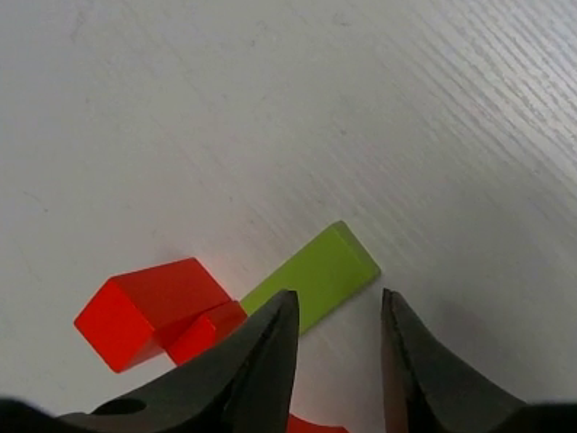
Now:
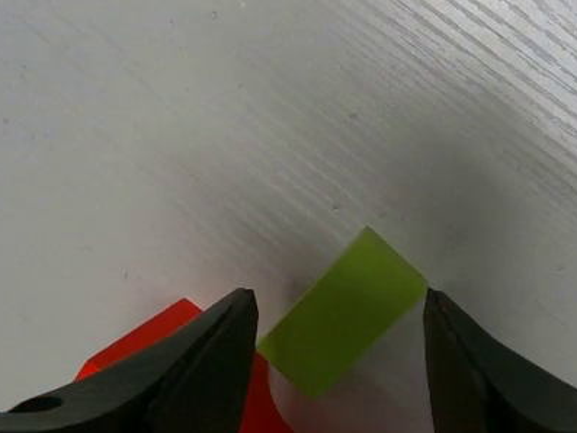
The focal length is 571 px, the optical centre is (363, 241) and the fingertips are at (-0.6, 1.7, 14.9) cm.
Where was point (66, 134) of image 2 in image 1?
[129, 117]
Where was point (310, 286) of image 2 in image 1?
[288, 260]
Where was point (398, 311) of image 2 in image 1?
[351, 293]
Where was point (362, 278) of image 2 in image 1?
[326, 261]
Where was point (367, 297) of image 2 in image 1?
[329, 275]
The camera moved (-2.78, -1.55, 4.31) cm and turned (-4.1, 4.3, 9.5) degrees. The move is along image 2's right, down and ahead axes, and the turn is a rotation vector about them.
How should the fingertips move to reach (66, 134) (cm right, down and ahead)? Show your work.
Same point in image 1: (129, 117)
Lens distortion: small
Corrected for the turn = (129, 117) rotated by (4.1, -4.3, -9.5) degrees = (51, 115)
Parallax in y = 115 - 134 = -19 px
Pixels from centre = 115 - 241 = -126 px
Depth = (focal length * move down - pixels from centre * move ahead) / parallax = (571 * (-1.55) - (-126) * 4.31) / (-19) = (-885.05 - (-543.06)) / (-19) = -341.99 / (-19) = 18.0 cm
Right of the camera = (x - centre x) * depth / focal length = (66 - 363) * 18.0 / 571 = -9.4 cm
Down from the camera = (y - centre y) * depth / focal length = (134 - 241) * 18.0 / 571 = -3.4 cm
Offset = (right, down, depth) - fingertips = (-9.4, -3.4, 18.0) - (-0.6, 1.7, 14.9) = (-8.8, -5.1, 3.1) cm
If I closed now, would that point be between the fingertips? no
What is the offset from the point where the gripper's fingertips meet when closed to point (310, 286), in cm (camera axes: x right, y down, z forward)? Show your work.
Same point in image 1: (288, 260)
Lens distortion: small
Corrected for the turn = (288, 260) rotated by (4.1, -4.3, -9.5) degrees = (245, 235)
Parallax in x = 245 - 310 = -65 px
Pixels from centre = 245 - 363 = -118 px
Depth = (focal length * move right - pixels from centre * move ahead) / parallax = (571 * (-2.78) - (-118) * 4.31) / (-65) = (-1587.38 - (-508.58)) / (-65) = -1078.8 / (-65) = 16.6 cm
Right of the camera = (x - centre x) * depth / focal length = (310 - 363) * 16.6 / 571 = -1.5 cm
Down from the camera = (y - centre y) * depth / focal length = (286 - 241) * 16.6 / 571 = 1.3 cm
Offset = (right, down, depth) - fingertips = (-1.5, 1.3, 16.6) - (-0.6, 1.7, 14.9) = (-0.9, -0.4, 1.7) cm
If I closed now, would that point be between the fingertips? maybe
